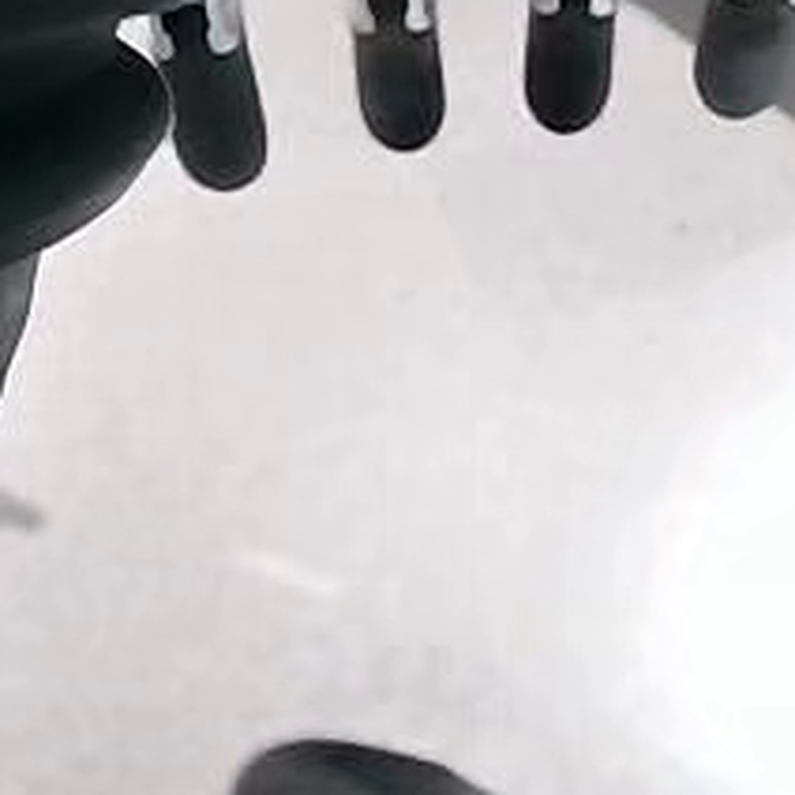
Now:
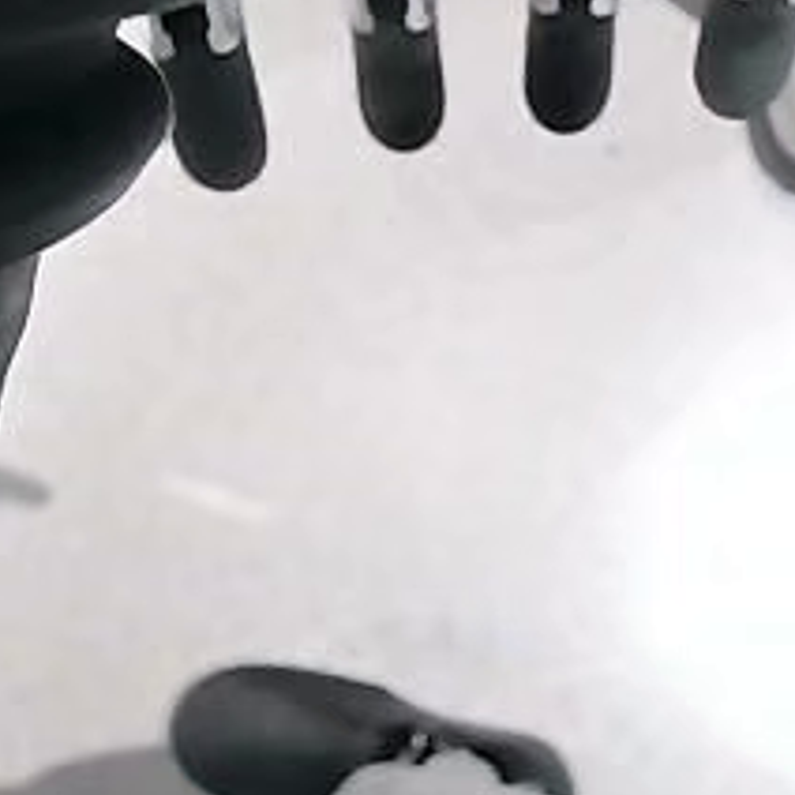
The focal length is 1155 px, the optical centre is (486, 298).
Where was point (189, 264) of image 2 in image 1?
[259, 331]
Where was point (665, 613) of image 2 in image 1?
[732, 698]
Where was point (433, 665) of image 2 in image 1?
[493, 745]
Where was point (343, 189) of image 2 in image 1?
[412, 259]
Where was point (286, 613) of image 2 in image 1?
[349, 687]
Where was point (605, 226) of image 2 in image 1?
[673, 303]
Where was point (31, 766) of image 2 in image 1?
out of view
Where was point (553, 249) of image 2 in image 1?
[621, 324]
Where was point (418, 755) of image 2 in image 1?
out of view
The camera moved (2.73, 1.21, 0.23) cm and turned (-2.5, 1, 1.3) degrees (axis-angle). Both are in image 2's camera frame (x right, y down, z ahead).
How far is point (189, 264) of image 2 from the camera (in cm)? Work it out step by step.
Same point in image 1: (259, 331)
Lens distortion: small
Corrected for the turn = (259, 331) rotated by (2.5, -1, -1.3) degrees = (238, 286)
Disparity in x = 238 - 189 = 49 px
Pixels from centre = 238 - 486 = -248 px
Depth = (focal length × move right - pixels from centre × move ahead) / disparity = (1155 × 2.73 - (-248) × 0.23) / 49 = (3153.15 - (-57.04)) / 49 = 3210.19 / 49 = 65.5 cm
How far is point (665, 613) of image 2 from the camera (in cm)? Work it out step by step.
Same point in image 1: (732, 698)
Lens distortion: small
Corrected for the turn = (732, 698) rotated by (2.5, -1, -1.3) degrees = (716, 636)
Disparity in x = 716 - 665 = 51 px
Pixels from centre = 716 - 486 = 230 px
Depth = (focal length × move right - pixels from centre × move ahead) / disparity = (1155 × 2.73 - 230 × 0.23) / 51 = (3153.15 - 52.9) / 51 = 3100.25 / 51 = 60.8 cm
